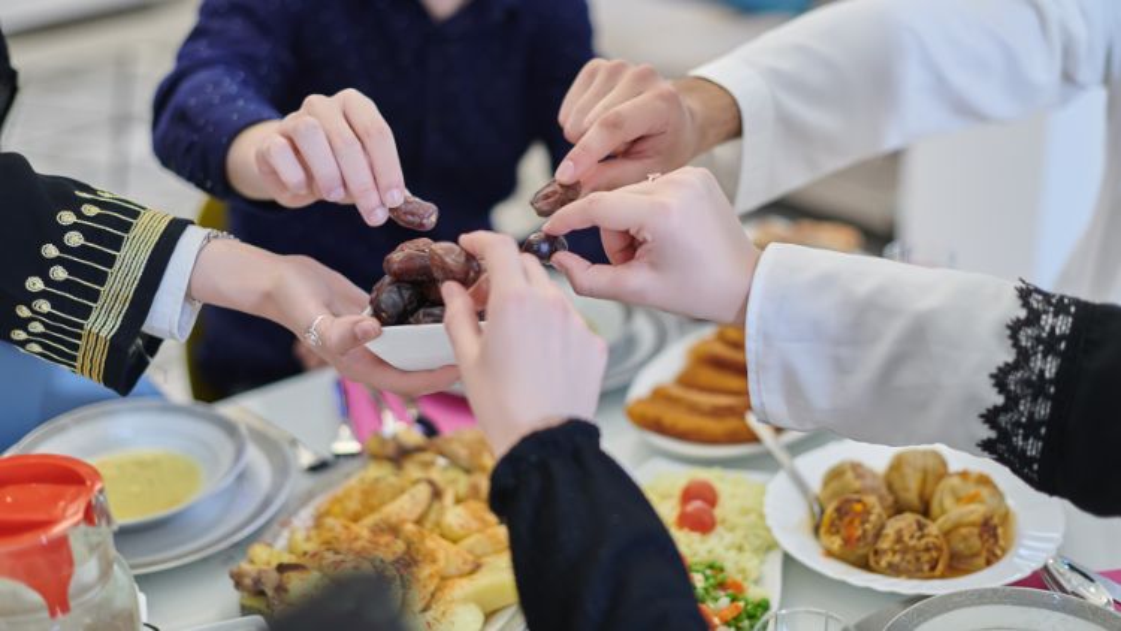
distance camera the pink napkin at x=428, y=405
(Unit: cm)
It's 166.8 centimeters away.
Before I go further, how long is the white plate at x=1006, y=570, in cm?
Maybe 22.6 centimeters.
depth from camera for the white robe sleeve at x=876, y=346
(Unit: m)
I'd estimate 1.207 meters.
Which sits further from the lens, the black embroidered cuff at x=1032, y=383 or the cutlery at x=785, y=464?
Looks like the cutlery.
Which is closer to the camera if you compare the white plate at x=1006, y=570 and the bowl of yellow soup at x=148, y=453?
The white plate is nearer the lens.
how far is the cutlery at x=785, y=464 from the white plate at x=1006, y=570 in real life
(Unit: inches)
Best guess: 8.5 inches.
